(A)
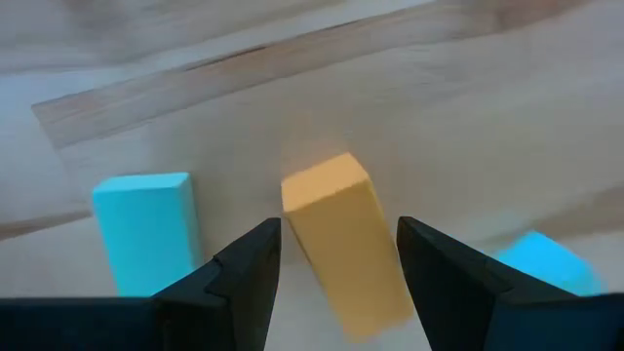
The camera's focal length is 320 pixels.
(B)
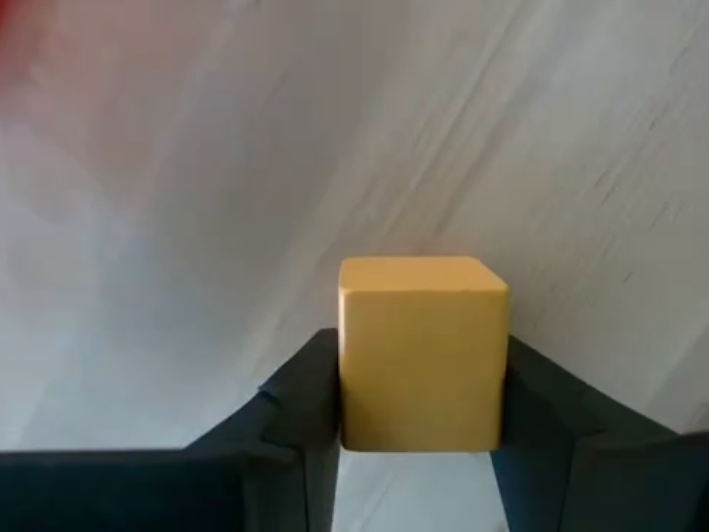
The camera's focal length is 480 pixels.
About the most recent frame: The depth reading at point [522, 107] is 11.2 cm.
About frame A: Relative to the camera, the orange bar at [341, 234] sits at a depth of 10.1 cm.
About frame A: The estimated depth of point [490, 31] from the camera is 11.7 cm.
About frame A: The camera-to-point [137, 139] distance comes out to 11.4 cm.
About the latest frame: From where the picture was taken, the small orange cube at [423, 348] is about 8.1 cm away.
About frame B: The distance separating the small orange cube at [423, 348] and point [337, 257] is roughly 4.4 cm.
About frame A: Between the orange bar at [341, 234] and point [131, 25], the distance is 9.6 cm.
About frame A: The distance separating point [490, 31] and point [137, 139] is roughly 13.7 cm.
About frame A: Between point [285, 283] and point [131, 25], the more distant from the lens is point [285, 283].
